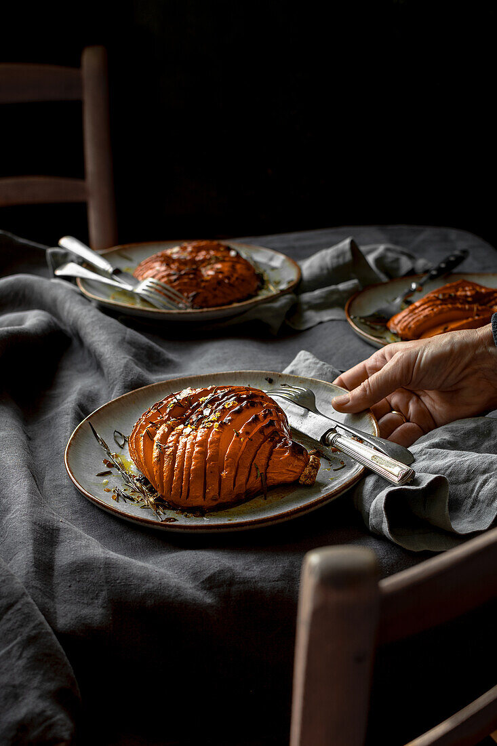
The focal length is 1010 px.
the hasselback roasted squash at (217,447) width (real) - 4.0 inches
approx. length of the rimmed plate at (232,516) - 10.2 inches
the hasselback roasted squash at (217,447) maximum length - 6.3 inches
